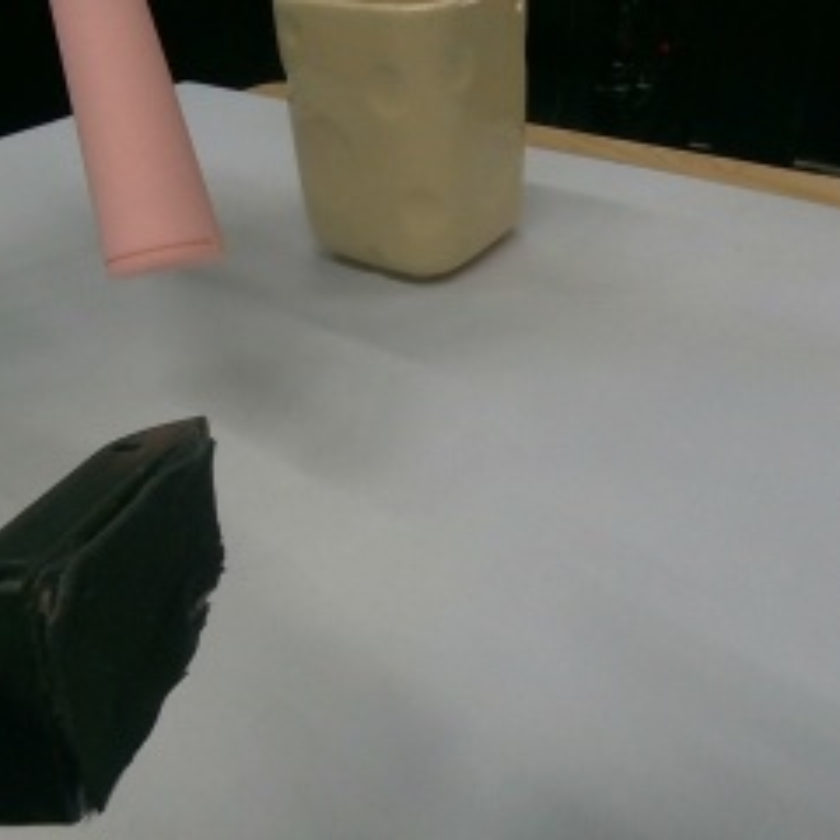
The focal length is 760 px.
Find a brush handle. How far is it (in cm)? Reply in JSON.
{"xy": [152, 201], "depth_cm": 19.0}
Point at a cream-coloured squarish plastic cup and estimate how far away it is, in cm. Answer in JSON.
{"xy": [404, 68], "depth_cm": 27.6}
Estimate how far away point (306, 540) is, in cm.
21.8
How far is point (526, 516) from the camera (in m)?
0.222
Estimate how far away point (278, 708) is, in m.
0.176
